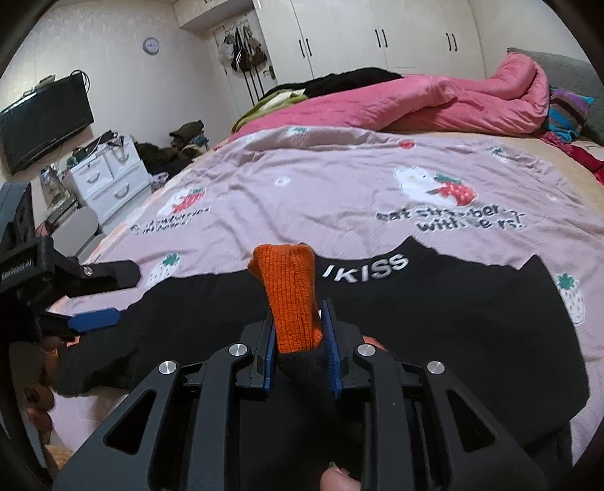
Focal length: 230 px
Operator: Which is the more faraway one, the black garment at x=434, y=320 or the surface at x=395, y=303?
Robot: The surface at x=395, y=303.
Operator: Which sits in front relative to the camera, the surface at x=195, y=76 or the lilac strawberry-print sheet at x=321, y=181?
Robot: The lilac strawberry-print sheet at x=321, y=181.
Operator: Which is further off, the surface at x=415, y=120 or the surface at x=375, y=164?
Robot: The surface at x=415, y=120.
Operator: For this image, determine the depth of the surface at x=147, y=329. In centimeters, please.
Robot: About 21.5 cm.
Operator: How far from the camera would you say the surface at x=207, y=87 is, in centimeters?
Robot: About 230.6 cm.
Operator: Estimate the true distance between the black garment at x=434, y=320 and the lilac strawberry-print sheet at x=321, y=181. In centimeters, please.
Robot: About 33.7 cm.
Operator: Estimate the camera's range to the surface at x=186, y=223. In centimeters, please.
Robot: About 42.8 cm.
